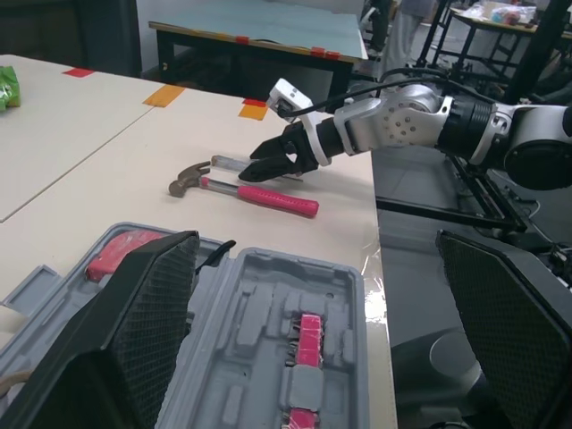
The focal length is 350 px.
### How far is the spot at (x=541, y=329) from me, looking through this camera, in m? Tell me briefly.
The depth of the spot at (x=541, y=329) is 0.063 m.

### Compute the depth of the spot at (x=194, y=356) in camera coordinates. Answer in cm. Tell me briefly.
The depth of the spot at (x=194, y=356) is 23.9 cm.

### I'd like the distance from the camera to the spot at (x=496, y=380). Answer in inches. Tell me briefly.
The spot at (x=496, y=380) sits 2.9 in from the camera.

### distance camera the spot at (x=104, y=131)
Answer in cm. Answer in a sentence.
Measured from the camera, the spot at (x=104, y=131) is 52.2 cm away.

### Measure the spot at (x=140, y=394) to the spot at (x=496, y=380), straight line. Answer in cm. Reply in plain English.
Straight-line distance, the spot at (x=140, y=394) to the spot at (x=496, y=380): 7.2 cm.

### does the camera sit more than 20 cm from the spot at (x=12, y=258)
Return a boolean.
True

